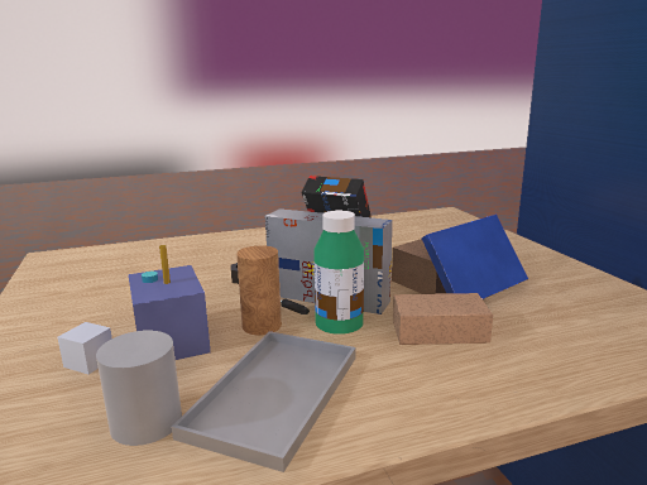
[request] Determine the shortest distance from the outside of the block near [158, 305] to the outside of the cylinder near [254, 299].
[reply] About 4 cm.
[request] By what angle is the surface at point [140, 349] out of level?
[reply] About 0 deg.
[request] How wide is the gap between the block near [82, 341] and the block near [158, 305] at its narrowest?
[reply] About 2 cm.
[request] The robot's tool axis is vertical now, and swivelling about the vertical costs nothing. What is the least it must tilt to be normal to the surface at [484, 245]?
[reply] About 53 deg.
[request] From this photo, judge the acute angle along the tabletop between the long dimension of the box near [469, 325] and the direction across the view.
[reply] About 0 deg.
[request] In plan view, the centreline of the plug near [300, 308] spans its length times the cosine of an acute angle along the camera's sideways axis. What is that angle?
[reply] About 41 deg.
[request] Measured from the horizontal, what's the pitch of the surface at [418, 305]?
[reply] About 0 deg.
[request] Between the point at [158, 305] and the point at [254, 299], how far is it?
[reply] About 9 cm.
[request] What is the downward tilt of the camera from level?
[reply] About 19 deg.
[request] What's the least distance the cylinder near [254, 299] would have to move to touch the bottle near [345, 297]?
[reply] About 3 cm.
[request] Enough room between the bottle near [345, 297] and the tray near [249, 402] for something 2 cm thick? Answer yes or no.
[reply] Yes.
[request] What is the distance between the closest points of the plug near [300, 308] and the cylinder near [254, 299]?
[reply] About 2 cm.
